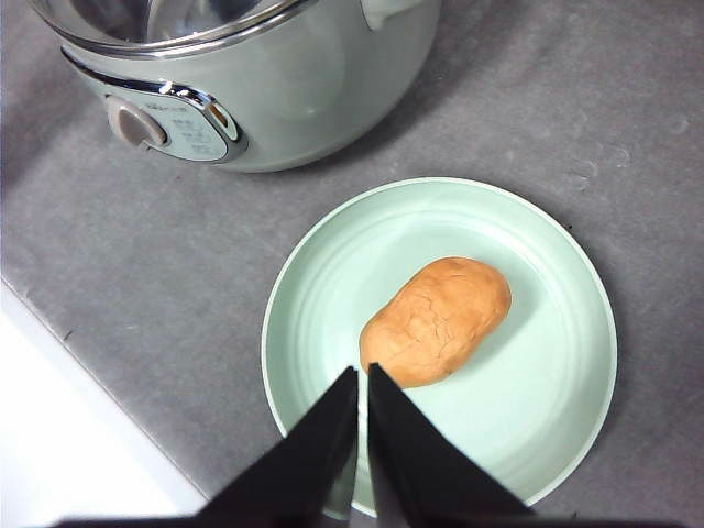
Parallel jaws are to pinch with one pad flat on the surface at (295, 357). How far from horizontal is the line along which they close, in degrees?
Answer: 55
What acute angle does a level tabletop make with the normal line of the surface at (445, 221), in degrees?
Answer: 68
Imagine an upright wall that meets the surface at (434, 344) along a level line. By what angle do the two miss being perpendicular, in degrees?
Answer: 14
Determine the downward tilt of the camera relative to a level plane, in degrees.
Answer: 67
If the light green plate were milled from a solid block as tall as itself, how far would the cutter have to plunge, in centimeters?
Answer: 2.2
